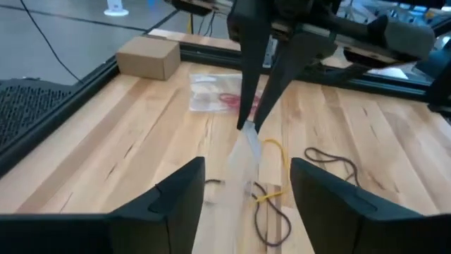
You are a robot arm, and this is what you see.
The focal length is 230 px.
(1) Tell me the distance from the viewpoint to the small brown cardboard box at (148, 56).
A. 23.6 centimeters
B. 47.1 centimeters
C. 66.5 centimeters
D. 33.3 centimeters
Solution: B. 47.1 centimeters
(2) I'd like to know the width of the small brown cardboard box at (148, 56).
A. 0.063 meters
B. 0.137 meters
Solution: B. 0.137 meters
